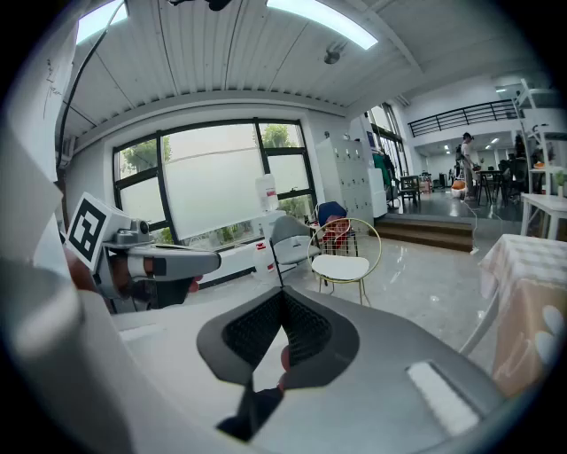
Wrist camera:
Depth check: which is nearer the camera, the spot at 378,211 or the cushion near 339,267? the cushion near 339,267
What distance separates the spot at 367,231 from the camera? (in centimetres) 235.6 centimetres
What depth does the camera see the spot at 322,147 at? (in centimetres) 208.2 centimetres
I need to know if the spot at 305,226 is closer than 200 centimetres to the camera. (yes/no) yes
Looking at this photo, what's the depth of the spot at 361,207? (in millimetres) 2234 millimetres
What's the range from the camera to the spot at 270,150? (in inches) 85.5 inches
